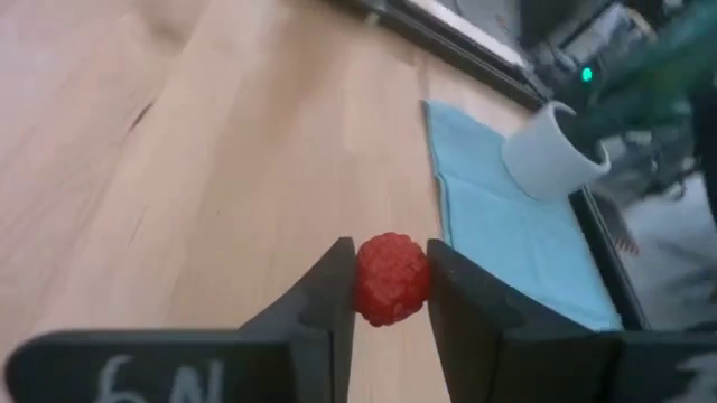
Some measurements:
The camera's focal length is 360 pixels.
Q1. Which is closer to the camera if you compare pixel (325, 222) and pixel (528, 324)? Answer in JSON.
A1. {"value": "pixel (528, 324)"}

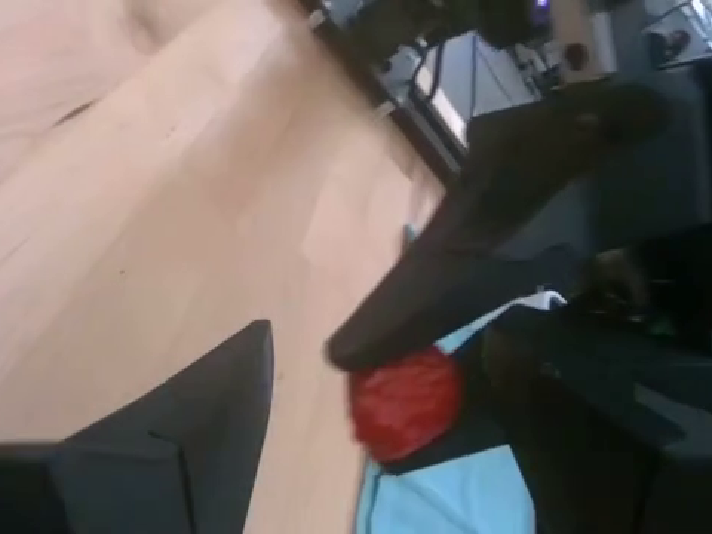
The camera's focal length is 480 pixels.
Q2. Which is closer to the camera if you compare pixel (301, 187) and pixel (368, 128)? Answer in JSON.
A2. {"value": "pixel (301, 187)"}

